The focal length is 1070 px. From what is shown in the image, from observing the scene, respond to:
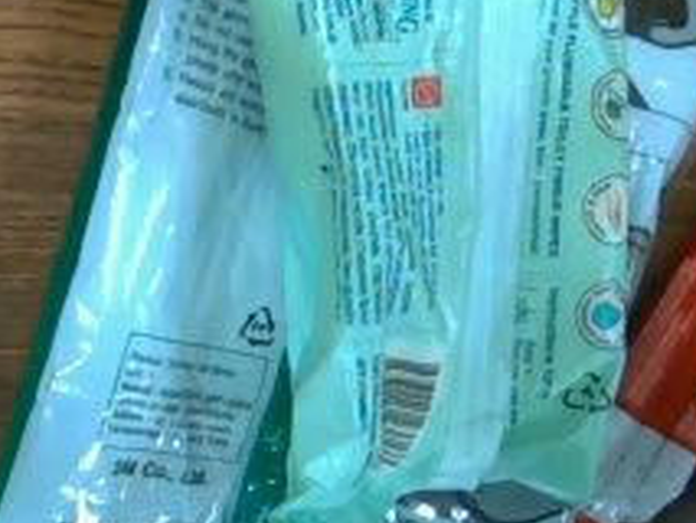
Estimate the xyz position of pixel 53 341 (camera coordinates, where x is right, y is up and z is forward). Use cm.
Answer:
(-5.4, -1.5, 19.1)

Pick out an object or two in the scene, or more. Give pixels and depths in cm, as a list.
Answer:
- pale green wipes packet (436,194): 18.6 cm

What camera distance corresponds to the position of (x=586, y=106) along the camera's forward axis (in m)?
0.197

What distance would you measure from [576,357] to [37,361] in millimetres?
99

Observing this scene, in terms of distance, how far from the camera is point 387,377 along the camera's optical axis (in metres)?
0.189

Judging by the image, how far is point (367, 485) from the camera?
0.196 metres

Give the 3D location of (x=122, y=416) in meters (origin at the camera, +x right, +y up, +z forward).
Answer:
(-0.043, -0.029, 0.196)

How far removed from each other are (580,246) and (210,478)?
0.272 ft

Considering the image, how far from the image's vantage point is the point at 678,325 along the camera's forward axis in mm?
253

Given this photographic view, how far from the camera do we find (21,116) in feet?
0.644

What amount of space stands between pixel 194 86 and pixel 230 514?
0.279 ft

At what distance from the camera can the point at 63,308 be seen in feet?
0.627

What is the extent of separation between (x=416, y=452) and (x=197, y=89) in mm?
78

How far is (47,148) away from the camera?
19.9 centimetres

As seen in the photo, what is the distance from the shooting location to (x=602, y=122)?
7.81 inches
